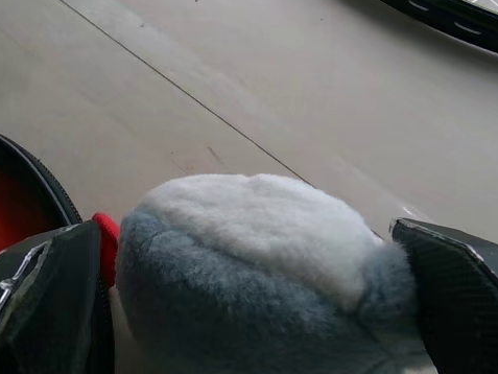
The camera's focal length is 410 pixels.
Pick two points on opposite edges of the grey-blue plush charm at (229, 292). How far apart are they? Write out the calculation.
Actual span ≈ 6.2 cm
Endpoints: (120, 292), (415, 292)
Apparent span = 415 - 120 = 295 px
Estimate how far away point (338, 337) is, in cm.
7.6
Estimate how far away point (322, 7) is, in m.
0.22
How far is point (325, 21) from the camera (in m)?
0.22
